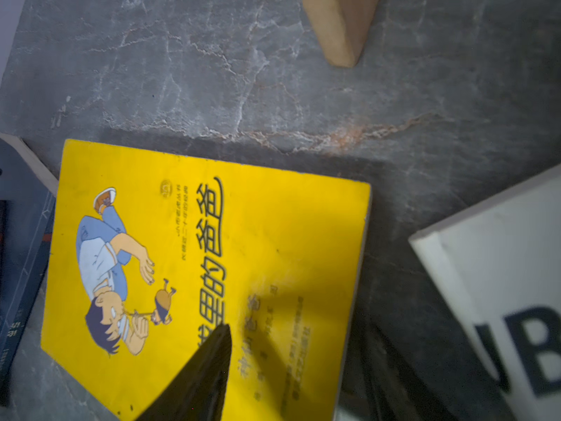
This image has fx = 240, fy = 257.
From the camera's view, which side of the yellow book at (190, 244), left or right, is farther from the gripper? Answer: Left.
If a portrait-mode effect kept the foreground crisp and blurred the background, which of the yellow book at (190, 244) or the thick white book at (524, 260) would end up blurrier? Answer: The yellow book.
To approach the thick white book at (524, 260) from the side away from the yellow book at (190, 244), do I come in from the right or left, in the camera view? Answer: Right.
If a sensor reports each object's distance from the lens in meters, which reading would be lower, the yellow book at (190, 244) or the thick white book at (524, 260)? Answer: The thick white book.
